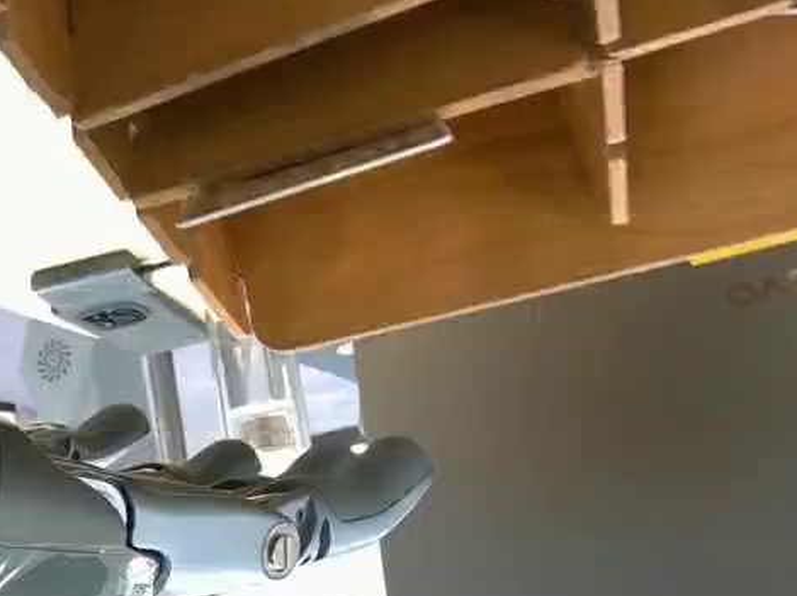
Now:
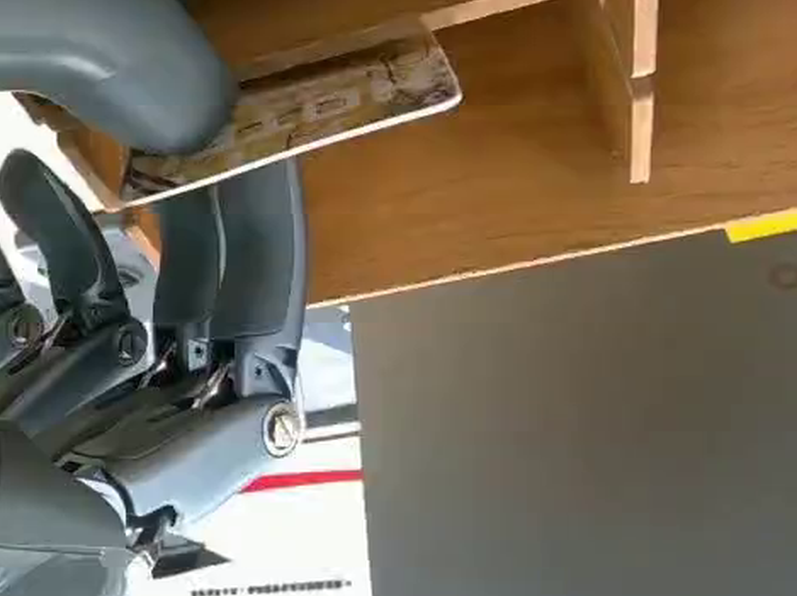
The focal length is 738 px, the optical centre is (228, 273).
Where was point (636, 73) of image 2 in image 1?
[610, 142]
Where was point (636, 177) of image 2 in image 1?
[616, 220]
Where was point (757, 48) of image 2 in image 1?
[706, 112]
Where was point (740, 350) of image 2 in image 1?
[710, 364]
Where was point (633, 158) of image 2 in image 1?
[612, 206]
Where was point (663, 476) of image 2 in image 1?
[652, 480]
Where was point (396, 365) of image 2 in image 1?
[403, 393]
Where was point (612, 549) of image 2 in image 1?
[612, 548]
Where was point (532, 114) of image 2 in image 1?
[525, 171]
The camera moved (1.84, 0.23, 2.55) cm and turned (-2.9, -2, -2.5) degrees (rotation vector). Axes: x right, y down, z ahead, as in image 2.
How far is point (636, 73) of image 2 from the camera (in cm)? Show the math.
Match in image 1: (610, 142)
Lens distortion: small
Corrected for the turn = (610, 142) rotated by (2.9, 2, 2.5) degrees = (654, 118)
Shift in y = 118 - 73 = 45 px
Pixels from centre = 118 - 273 = -155 px
Depth = (focal length * move down - pixels from centre * move ahead) / shift = (738 * 0.23 - (-155) * 2.55) / 45 = (169.74 - (-395.25)) / 45 = 564.99 / 45 = 12.6 cm
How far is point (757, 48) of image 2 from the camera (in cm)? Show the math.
Match in image 1: (706, 112)
Lens distortion: small
Corrected for the turn = (706, 112) rotated by (2.9, 2, 2.5) degrees = (757, 90)
Shift in y = 90 - 48 = 42 px
Pixels from centre = 90 - 273 = -183 px
Depth = (focal length * move down - pixels from centre * move ahead) / shift = (738 * 0.23 - (-183) * 2.55) / 42 = (169.74 - (-466.65)) / 42 = 636.39 / 42 = 15.2 cm
